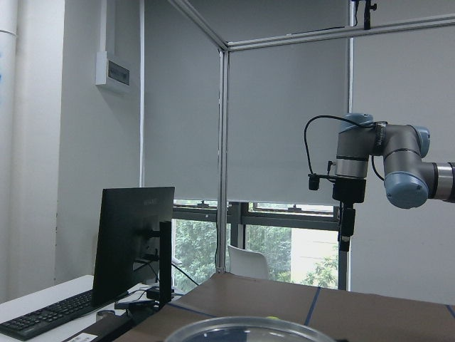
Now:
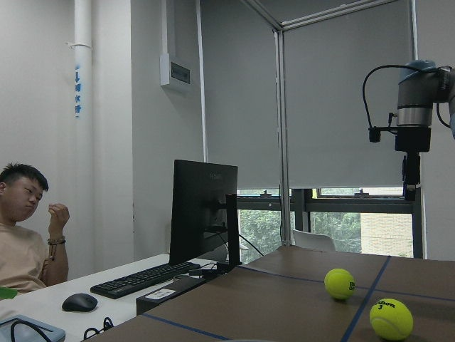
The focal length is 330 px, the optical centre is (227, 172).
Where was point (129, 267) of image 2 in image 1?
[45, 294]
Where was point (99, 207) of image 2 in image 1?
[16, 215]
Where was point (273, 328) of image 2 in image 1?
out of view
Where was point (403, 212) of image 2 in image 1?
[331, 229]
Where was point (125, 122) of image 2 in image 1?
[52, 122]
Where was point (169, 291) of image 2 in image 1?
[89, 336]
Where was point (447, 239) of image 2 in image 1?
[368, 257]
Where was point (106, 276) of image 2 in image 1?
[17, 307]
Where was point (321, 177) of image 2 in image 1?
[258, 192]
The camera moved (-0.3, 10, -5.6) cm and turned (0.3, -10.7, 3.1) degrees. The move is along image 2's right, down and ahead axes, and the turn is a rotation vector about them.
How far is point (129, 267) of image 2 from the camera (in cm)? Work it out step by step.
Match in image 1: (45, 294)
Lens distortion: small
Corrected for the turn = (45, 294) rotated by (-0.3, 10.7, -3.1) degrees = (125, 294)
Parallax in y = 294 − 267 = 27 px
Pixels from centre = 294 − 172 = 122 px
Depth = (focal length × move down − pixels from centre × move ahead) ÷ parallax = (330 × 10 − 122 × (-5.6)) ÷ 27 = (3300 − (-683.2)) ÷ 27 = 3983.2 ÷ 27 = 147.5 cm
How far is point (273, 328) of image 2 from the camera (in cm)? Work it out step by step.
Match in image 1: out of view, so can't triangulate
Depth ≈ 62.6 cm
